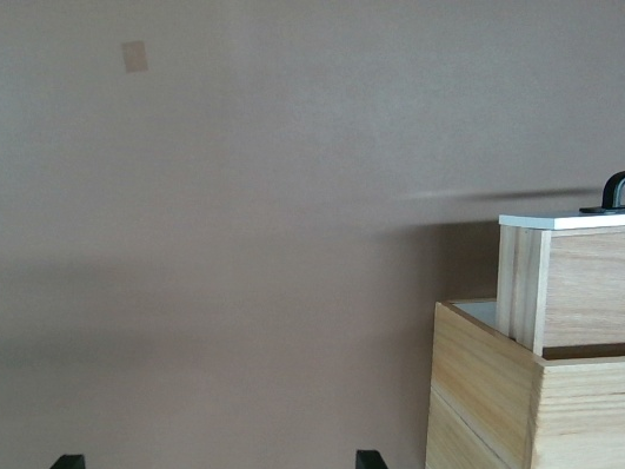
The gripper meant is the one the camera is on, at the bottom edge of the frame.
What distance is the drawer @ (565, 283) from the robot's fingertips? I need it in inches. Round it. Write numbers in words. Seventeen inches
